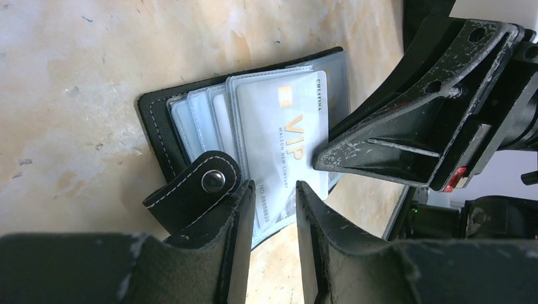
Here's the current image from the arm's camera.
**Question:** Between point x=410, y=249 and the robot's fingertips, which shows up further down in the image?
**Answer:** Point x=410, y=249

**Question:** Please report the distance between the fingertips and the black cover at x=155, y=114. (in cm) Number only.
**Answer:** 7.0

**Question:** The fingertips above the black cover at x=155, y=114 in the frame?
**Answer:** No

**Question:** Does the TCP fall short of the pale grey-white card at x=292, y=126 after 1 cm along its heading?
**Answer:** Yes

